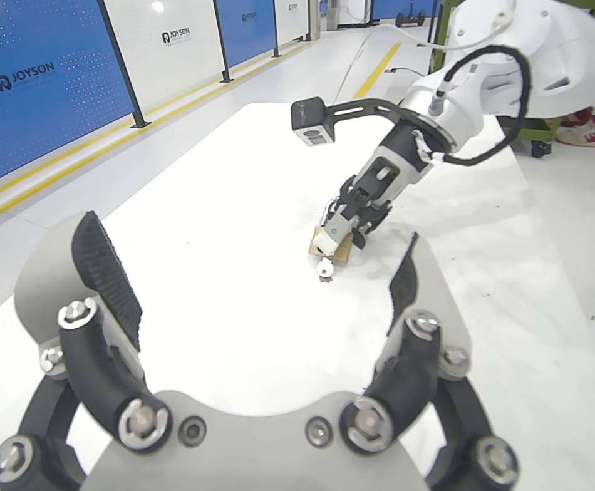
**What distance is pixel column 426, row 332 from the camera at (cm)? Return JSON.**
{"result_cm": 8.7}

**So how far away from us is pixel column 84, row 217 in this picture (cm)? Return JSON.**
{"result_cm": 9.0}

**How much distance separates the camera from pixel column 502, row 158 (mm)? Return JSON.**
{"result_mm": 513}

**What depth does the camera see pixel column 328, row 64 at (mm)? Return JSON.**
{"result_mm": 3707}

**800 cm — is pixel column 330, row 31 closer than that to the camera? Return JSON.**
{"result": true}

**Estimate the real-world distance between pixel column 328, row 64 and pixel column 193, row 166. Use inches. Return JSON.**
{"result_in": 153.0}

